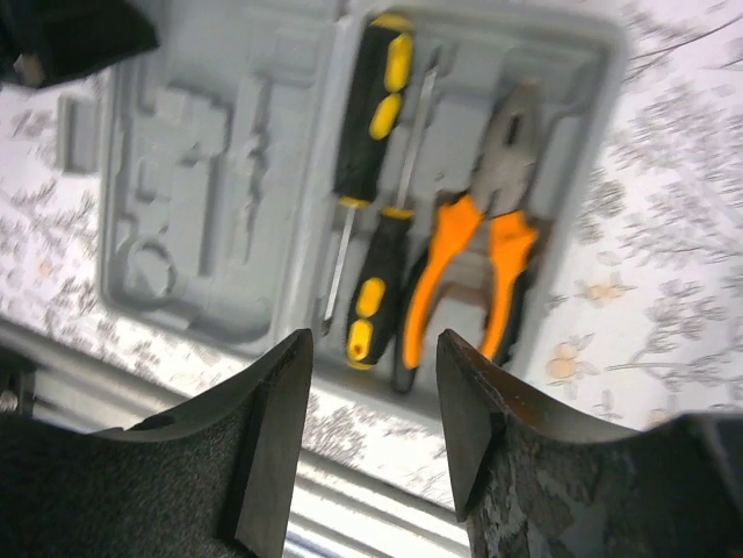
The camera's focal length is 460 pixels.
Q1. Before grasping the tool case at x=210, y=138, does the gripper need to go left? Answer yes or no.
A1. Yes

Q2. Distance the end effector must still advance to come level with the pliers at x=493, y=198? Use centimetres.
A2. 8.3

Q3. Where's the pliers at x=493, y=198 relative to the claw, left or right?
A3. right

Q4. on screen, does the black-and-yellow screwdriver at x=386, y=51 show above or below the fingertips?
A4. Above

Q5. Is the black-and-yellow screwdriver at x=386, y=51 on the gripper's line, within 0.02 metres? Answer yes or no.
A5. No

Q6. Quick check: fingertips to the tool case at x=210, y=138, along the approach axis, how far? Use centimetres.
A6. 14.6

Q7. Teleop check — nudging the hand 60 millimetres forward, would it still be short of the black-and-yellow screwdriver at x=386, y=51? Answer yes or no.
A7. Yes

